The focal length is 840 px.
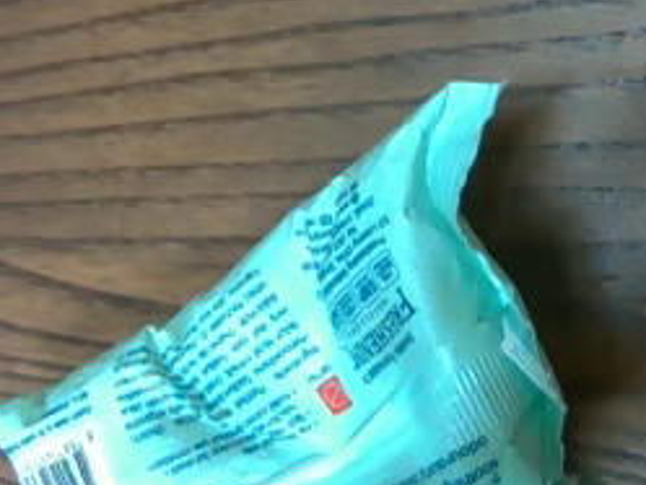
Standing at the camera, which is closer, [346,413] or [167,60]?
[346,413]

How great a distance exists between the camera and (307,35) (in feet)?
0.493

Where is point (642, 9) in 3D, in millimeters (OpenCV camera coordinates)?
(49, -36, 124)

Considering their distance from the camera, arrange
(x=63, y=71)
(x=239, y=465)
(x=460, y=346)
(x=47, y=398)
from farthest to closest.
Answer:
(x=63, y=71) → (x=47, y=398) → (x=239, y=465) → (x=460, y=346)

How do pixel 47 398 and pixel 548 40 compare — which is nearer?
pixel 548 40

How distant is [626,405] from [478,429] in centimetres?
3.8

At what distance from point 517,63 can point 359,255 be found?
0.045 meters

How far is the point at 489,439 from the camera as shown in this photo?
0.347 ft

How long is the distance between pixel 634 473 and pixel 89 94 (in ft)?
0.409

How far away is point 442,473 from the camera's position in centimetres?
10.9

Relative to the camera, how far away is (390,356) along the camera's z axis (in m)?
0.112

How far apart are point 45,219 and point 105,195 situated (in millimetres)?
17

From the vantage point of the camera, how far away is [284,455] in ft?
0.411

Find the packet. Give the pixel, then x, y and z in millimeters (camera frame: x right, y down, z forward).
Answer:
(312, 426), at (-1, 26, 122)

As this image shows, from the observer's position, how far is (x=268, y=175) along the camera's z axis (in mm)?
157

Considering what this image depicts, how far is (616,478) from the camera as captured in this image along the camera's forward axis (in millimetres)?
133

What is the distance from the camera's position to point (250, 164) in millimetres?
158

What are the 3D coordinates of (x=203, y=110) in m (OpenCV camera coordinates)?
(-0.022, -0.025, 0.162)
